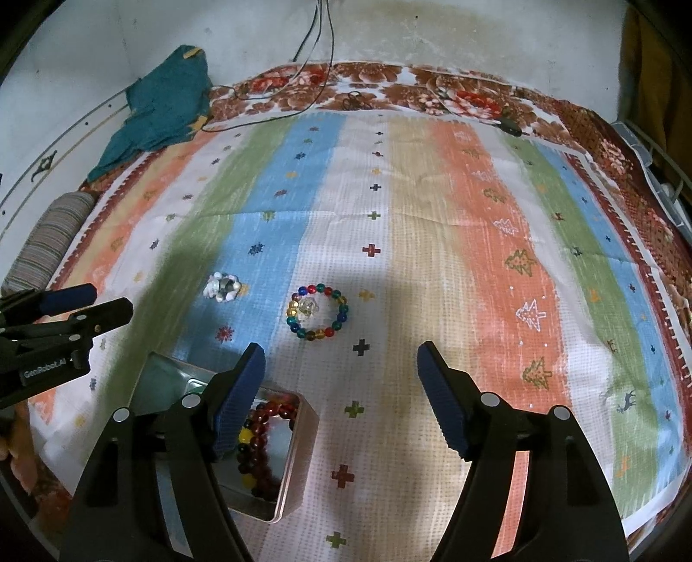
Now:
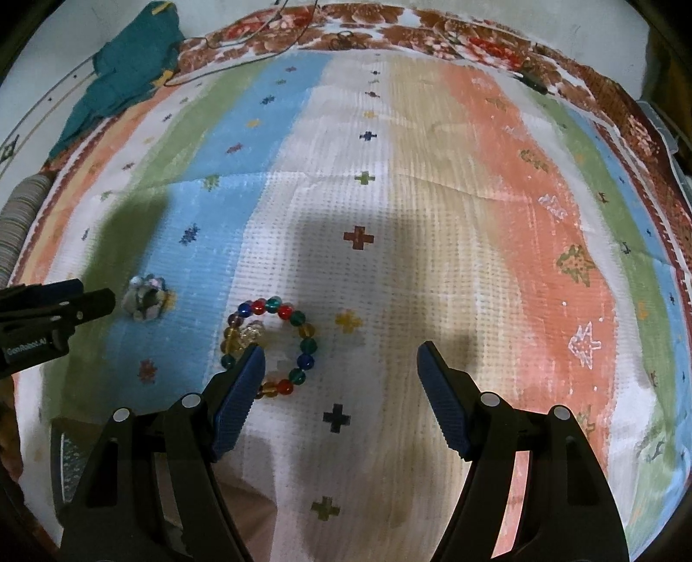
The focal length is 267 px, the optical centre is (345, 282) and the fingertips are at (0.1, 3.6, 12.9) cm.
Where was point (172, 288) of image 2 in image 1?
[245, 282]
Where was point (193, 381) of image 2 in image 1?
[263, 337]
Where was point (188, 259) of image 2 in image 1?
[257, 264]
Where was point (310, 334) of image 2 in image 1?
[344, 301]
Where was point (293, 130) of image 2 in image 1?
[323, 182]
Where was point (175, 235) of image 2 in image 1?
[244, 249]
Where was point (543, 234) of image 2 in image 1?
[494, 244]
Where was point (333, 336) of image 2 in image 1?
[357, 304]
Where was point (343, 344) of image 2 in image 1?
[363, 308]
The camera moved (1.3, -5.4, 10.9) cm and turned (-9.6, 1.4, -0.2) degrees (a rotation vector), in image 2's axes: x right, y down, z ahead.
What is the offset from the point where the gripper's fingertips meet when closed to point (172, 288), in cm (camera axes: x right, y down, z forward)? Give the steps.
Match in image 1: (245, 282)
Lens distortion: too large to triangulate
Depth: about 17.3 cm
Right of the camera: about -13.3 cm
Down from the camera: about 0.5 cm
From the fingertips = (right, down, depth) - fingertips = (-13.3, 0.5, 17.3) - (0.1, 3.6, 12.9) = (-13.4, -3.1, 4.4) cm
Is that point where the fingertips would close? no
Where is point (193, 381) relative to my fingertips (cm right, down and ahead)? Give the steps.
Match in image 1: (263, 337)
Lens distortion: too large to triangulate
Depth: about 14.4 cm
Right of the camera: about -9.9 cm
Down from the camera: about 6.4 cm
From the fingertips = (right, down, depth) - fingertips = (-9.9, 6.4, 14.4) - (0.1, 3.6, 12.9) = (-10.0, 2.8, 1.5) cm
Is that point where the fingertips would close? no
